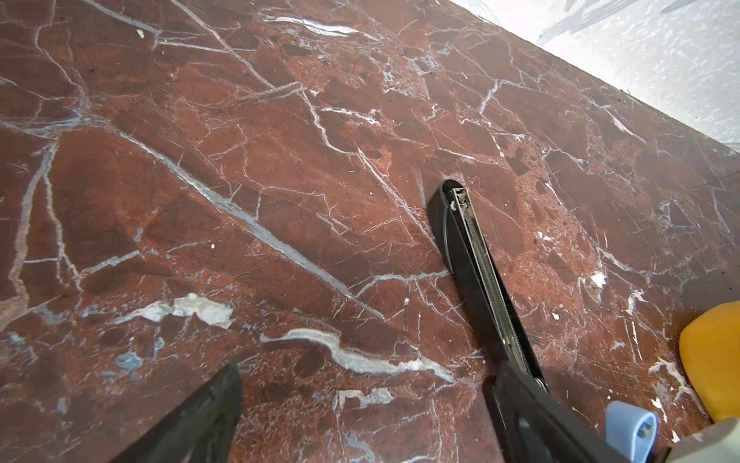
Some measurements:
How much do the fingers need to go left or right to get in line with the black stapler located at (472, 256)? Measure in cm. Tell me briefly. About 8 centimetres right.
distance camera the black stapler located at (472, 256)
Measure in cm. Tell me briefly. 19 centimetres.
